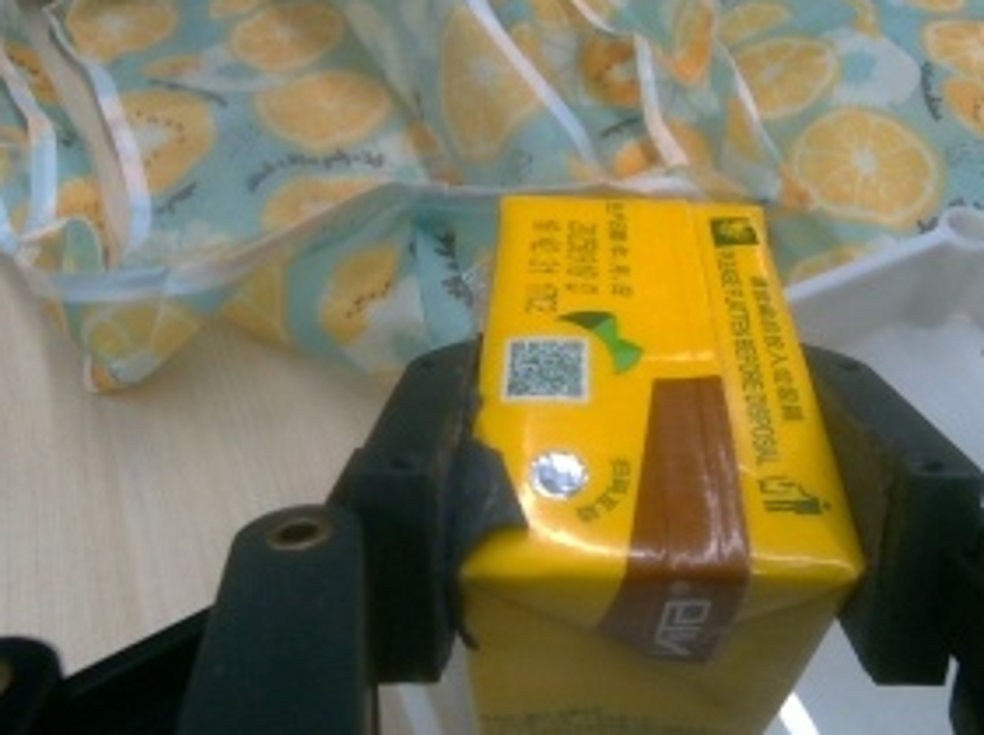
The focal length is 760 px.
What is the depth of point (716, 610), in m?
0.076
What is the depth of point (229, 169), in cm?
26.5
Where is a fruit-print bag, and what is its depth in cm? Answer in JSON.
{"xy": [257, 106], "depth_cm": 28.6}
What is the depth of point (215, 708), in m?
0.049
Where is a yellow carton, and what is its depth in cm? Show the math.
Pixel: (649, 607)
Edges: (513, 482), (838, 482)
Span in pixels = 838 - 513 = 325 px
Real span ≈ 3.4 cm
Distance from the camera = focal length × real span / span in pixels = 760 × 3.4 / 325 = 8.0 cm
